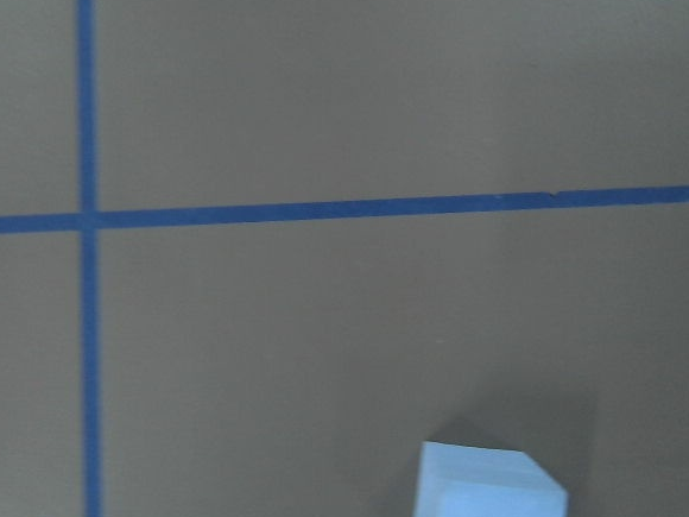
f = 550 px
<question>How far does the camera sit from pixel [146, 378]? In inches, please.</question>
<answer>Maybe 12.5 in.</answer>
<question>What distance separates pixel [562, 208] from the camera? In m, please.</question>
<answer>Roughly 0.325 m.</answer>
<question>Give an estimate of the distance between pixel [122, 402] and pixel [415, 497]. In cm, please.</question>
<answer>About 17.8 cm.</answer>
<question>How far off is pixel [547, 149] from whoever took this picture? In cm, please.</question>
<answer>Roughly 32.4 cm.</answer>
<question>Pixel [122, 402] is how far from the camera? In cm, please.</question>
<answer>Approximately 31.7 cm.</answer>
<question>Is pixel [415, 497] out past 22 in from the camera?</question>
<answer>No.</answer>
